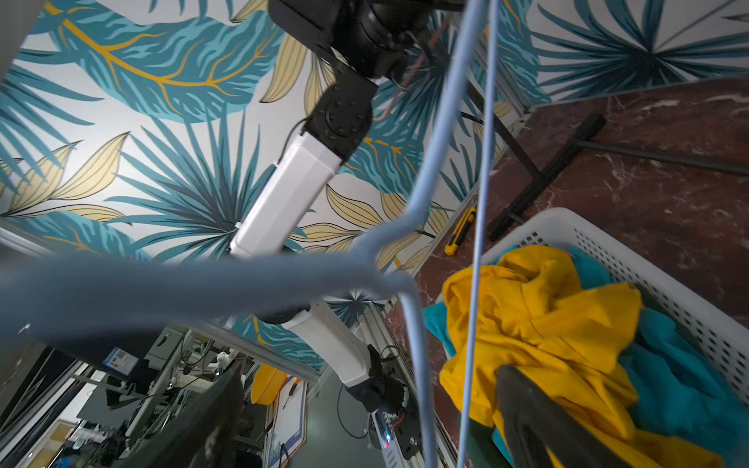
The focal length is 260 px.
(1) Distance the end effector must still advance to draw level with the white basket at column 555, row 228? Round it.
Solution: about 31 cm
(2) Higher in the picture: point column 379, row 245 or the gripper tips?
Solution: point column 379, row 245
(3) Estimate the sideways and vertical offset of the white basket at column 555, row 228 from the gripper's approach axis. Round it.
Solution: 29 cm to the right, 9 cm down
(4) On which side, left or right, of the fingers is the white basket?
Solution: right
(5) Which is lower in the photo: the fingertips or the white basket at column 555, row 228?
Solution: the fingertips
